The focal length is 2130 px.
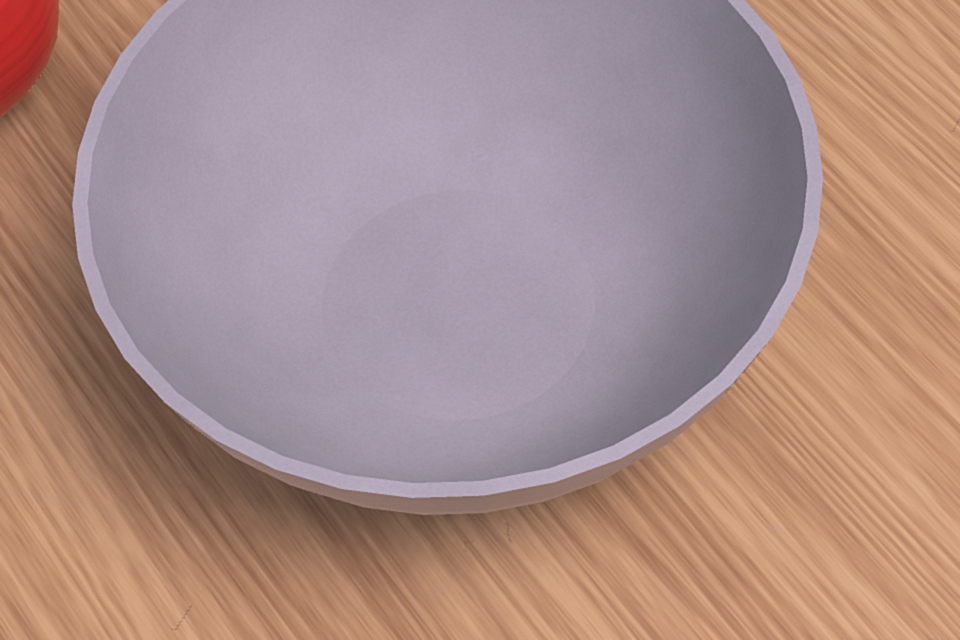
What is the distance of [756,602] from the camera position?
1.411ft

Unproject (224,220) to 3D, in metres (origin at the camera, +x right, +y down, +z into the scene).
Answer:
(-0.056, -0.022, 0.465)

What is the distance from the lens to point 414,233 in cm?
47.7

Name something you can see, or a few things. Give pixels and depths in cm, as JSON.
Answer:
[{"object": "bowl", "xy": [446, 232], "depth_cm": 47.7}]

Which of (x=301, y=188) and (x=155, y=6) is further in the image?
(x=155, y=6)

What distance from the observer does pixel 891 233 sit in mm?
477

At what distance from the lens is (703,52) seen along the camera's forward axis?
456mm

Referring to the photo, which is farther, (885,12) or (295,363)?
(885,12)

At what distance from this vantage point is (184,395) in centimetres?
41.3

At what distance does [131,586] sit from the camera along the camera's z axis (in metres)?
0.44

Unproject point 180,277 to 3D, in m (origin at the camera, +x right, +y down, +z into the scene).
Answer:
(-0.063, -0.009, 0.450)

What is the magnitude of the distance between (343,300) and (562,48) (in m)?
0.07

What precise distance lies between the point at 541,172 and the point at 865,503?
0.347 feet

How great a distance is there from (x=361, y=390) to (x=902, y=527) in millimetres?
117

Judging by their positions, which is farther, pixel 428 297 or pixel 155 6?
pixel 155 6

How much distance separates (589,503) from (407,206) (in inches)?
3.30

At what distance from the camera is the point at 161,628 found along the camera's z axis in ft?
1.42

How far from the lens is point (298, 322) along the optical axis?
1.523ft
